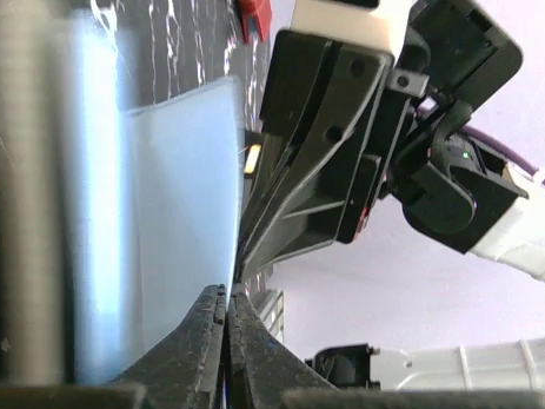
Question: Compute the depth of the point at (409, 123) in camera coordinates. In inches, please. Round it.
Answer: roughly 13 inches

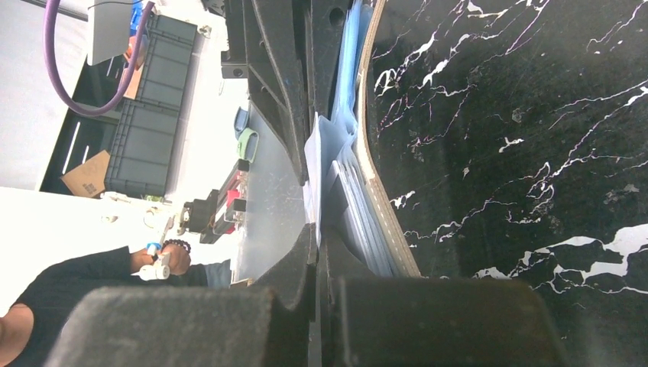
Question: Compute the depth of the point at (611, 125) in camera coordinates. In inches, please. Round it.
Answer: roughly 6 inches

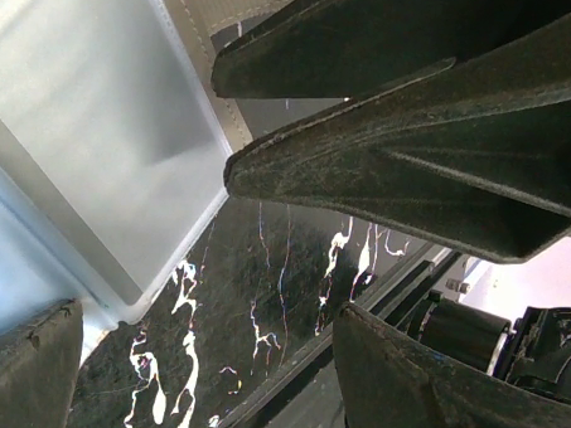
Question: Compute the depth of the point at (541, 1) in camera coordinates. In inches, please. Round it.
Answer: roughly 6 inches

